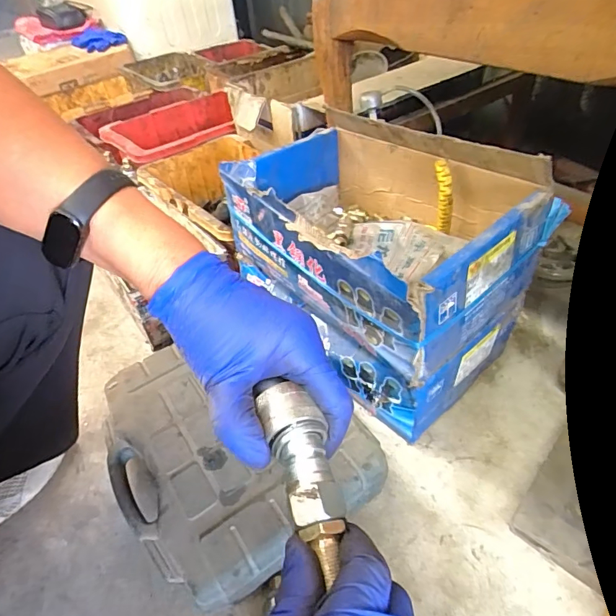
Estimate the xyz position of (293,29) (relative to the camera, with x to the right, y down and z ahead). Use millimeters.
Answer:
(-46, -877, 1382)

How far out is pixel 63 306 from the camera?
1.072 ft

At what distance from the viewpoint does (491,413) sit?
0.57m

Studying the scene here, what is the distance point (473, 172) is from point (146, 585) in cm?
57.9

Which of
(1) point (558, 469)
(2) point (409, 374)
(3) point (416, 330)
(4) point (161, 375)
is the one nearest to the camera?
(3) point (416, 330)

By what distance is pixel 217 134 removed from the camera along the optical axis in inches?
37.02

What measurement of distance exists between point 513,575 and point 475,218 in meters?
0.39

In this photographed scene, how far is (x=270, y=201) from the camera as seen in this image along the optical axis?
48.1 cm

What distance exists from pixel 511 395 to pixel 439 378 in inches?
6.67

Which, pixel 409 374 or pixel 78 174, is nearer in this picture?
pixel 78 174

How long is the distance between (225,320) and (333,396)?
0.250 feet

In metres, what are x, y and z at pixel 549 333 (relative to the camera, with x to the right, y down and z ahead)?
(0.361, 0.039, 0.657)

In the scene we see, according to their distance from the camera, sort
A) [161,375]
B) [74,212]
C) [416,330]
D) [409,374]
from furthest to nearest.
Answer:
[161,375]
[409,374]
[416,330]
[74,212]

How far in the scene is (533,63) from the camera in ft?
1.33

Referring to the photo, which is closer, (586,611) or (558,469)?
(586,611)

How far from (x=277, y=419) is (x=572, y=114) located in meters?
0.96

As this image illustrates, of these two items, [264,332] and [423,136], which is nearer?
[264,332]

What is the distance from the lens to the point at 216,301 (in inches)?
10.03

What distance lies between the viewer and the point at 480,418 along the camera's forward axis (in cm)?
56.8

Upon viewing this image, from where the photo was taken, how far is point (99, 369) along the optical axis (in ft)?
2.25

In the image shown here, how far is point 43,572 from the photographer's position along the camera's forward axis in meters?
0.47

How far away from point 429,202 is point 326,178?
168mm

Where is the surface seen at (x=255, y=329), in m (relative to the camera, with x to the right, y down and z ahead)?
(-0.030, 0.012, 0.252)
